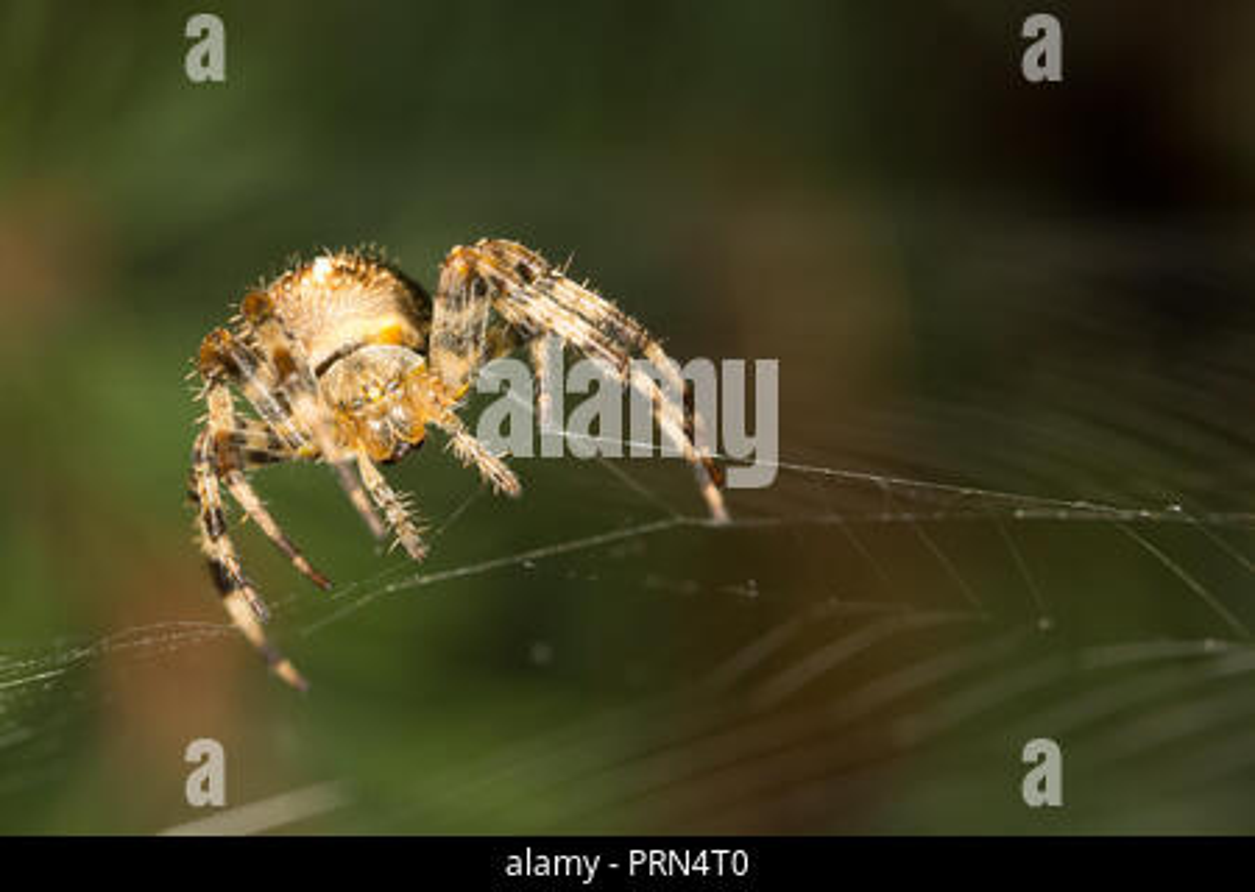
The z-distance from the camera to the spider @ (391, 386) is 9.1 centimetres.
